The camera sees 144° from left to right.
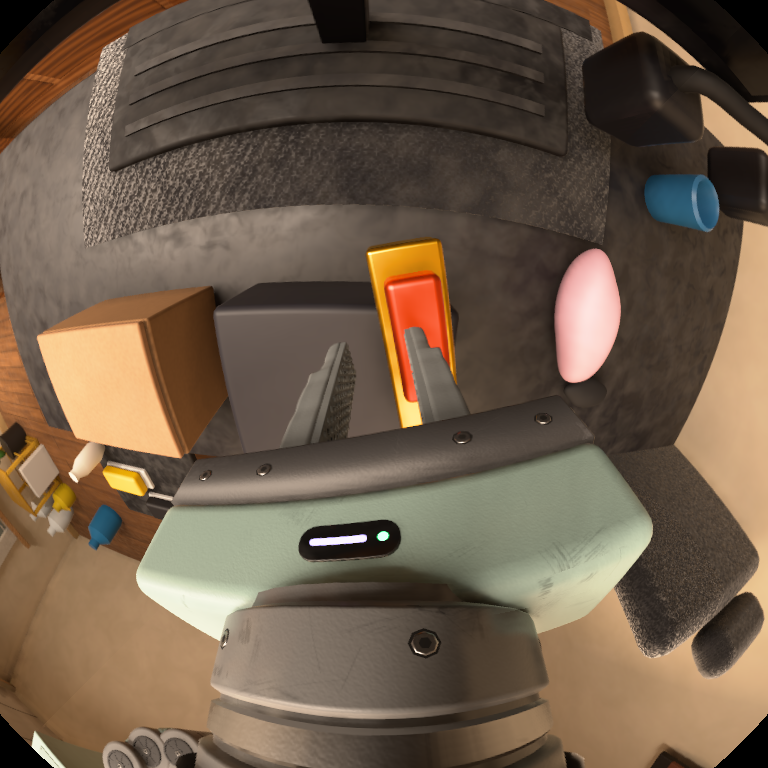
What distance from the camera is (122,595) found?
1904 mm

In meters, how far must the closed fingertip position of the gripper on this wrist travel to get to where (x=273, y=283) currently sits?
0.212

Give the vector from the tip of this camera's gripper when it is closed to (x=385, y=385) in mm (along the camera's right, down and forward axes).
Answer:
(4, 20, 91)

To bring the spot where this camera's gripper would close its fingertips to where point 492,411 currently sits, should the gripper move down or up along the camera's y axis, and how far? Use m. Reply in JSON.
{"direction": "down", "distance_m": 0.026}

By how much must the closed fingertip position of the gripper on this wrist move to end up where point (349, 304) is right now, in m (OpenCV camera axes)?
(-0.026, -0.047, 0.060)

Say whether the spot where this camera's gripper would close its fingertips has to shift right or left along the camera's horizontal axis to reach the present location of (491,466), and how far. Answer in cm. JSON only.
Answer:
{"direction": "right", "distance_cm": 2.5}

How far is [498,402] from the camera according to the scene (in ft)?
1.422

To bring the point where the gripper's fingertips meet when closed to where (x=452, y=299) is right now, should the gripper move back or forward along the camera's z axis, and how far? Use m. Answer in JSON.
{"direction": "forward", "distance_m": 0.173}

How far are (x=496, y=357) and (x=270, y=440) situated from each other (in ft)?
1.001

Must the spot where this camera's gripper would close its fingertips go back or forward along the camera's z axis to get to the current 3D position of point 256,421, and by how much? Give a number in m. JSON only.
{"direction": "forward", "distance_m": 0.108}

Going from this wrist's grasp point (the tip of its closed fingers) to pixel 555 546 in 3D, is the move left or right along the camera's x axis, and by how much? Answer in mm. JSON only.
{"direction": "right", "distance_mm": 30}

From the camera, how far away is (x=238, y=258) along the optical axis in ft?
1.056

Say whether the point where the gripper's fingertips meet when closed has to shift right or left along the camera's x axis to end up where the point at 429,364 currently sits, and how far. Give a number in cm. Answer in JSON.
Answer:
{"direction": "right", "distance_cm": 2.2}

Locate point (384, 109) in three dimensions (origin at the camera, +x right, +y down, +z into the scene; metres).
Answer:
(0.001, -0.287, 0.228)

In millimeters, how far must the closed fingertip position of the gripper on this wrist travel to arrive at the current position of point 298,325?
97

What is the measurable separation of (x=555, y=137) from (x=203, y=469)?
43.3 cm

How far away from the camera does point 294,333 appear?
0.817 ft

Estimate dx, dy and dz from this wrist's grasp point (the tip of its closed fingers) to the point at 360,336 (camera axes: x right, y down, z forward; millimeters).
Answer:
(-17, -21, 68)

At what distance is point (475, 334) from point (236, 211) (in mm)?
335

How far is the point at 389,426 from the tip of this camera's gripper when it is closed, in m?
0.130
